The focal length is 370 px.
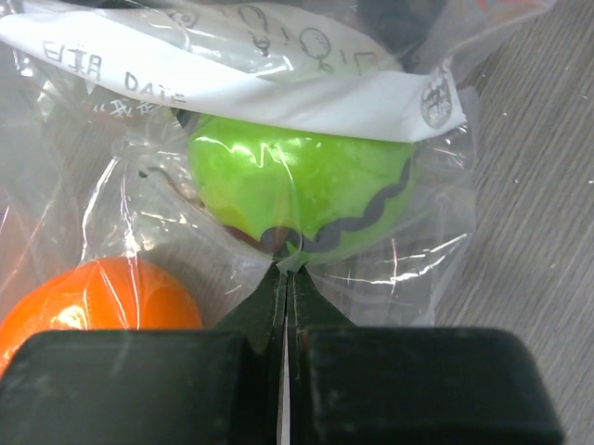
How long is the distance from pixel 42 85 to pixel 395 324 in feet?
0.720

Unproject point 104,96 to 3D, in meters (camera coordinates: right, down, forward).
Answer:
(-0.096, -0.067, 0.186)

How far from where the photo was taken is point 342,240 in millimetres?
125

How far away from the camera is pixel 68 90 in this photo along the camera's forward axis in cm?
18.7

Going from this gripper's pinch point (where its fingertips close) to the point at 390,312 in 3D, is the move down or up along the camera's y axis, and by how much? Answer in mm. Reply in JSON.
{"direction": "down", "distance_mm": 26}

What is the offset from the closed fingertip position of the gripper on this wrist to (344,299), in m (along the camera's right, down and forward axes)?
(0.029, 0.019, 0.036)

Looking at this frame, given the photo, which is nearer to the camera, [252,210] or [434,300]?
[252,210]

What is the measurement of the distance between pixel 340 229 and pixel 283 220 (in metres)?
0.019

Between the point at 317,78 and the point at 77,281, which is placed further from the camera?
the point at 77,281

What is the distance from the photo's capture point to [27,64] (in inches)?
7.27

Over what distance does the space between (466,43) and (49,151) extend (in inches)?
8.52

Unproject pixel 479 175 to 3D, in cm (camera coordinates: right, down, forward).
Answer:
(9.1, -2.5, 17.7)

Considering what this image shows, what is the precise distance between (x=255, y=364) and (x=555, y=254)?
7.40 inches

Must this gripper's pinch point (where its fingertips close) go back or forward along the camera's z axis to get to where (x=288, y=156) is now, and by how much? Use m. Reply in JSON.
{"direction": "back", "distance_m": 0.037}

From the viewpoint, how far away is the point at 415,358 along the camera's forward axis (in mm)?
33

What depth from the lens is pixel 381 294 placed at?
18.5 centimetres

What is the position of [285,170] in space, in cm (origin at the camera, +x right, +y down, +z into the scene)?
(-0.2, -1.8, 11.4)

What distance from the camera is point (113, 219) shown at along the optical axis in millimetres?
194

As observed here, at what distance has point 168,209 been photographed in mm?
192

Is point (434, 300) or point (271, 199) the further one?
point (434, 300)

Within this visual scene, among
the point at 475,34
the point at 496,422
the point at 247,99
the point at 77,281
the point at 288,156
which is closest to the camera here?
the point at 496,422

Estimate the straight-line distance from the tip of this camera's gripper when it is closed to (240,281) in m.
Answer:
0.048

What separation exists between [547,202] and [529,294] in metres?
0.046

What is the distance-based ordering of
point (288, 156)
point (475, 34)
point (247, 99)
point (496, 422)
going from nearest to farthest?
point (496, 422)
point (247, 99)
point (288, 156)
point (475, 34)

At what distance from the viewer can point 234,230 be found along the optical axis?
12.7 centimetres

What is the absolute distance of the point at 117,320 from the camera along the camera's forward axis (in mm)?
138

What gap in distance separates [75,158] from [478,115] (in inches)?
8.14
